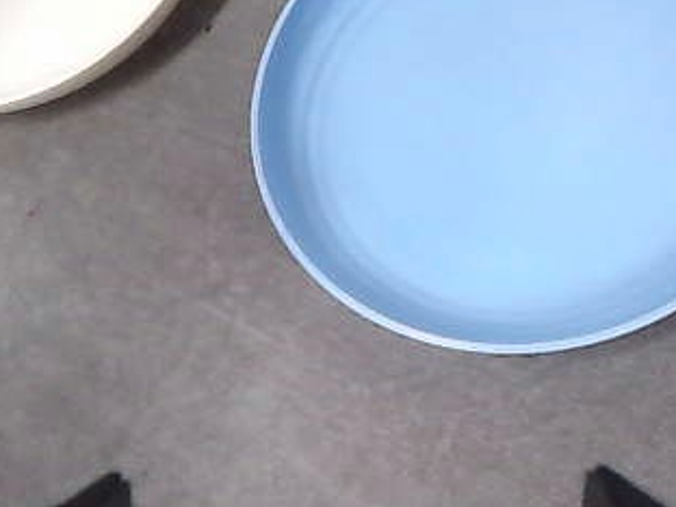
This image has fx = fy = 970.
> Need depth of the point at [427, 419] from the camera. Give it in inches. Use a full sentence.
The distance from the camera to the point at [427, 419] is 13.4 in.
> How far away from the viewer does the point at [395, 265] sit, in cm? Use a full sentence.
Along the camera's viewing axis, the point at [395, 265] is 35.7 cm out.
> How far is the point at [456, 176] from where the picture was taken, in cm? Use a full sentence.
From the lens, the point at [456, 176] is about 36.5 cm away.
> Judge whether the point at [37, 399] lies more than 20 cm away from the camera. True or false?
true
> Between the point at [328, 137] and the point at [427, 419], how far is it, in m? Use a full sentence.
The distance of the point at [427, 419] from the point at [328, 137] is about 0.117 m.
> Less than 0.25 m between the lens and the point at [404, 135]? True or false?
false
